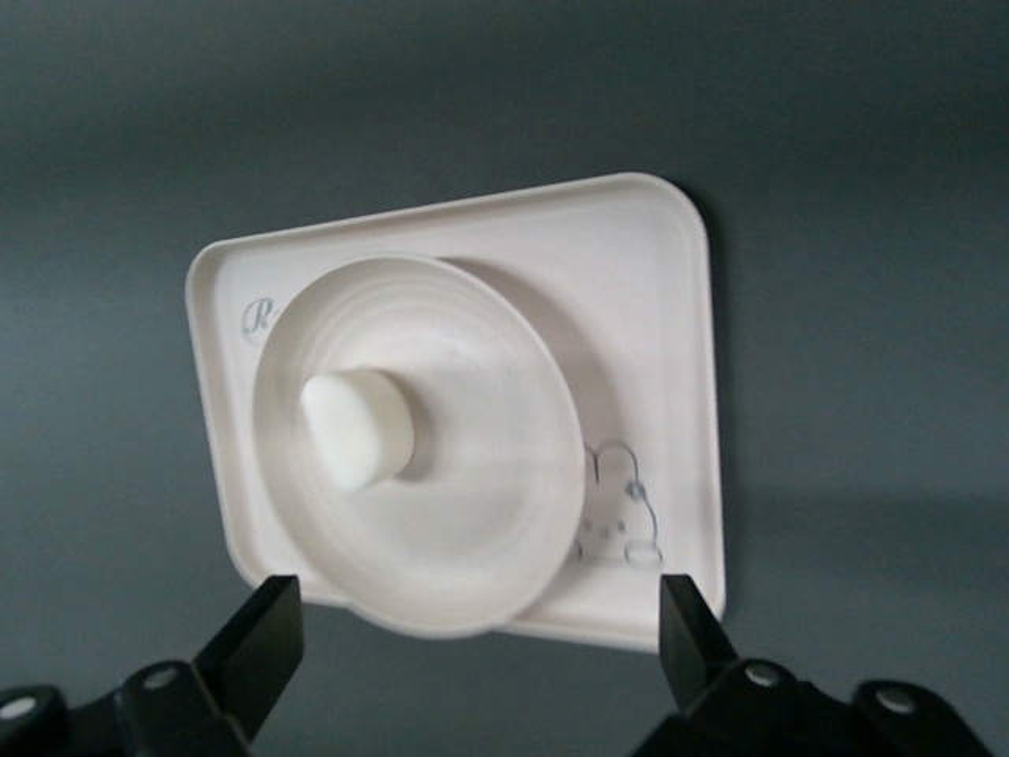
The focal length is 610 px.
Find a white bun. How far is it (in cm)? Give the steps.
Pixel: (355, 429)
Edge pixels: (342, 371), (379, 480)
Size in pixels = sqrt((379 - 342)^2 + (480 - 371)^2) = 115 px
Physical size: about 5.9 cm
Distance = focal length * physical size / size in pixels = 610 * 5.9 / 115 = 31.3 cm
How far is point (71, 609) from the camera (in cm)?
48.4
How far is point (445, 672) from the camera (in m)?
0.356
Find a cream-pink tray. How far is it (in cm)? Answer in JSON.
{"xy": [662, 300], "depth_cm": 26.8}
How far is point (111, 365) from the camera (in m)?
0.420
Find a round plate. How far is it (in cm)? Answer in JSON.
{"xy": [473, 521], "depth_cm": 32.7}
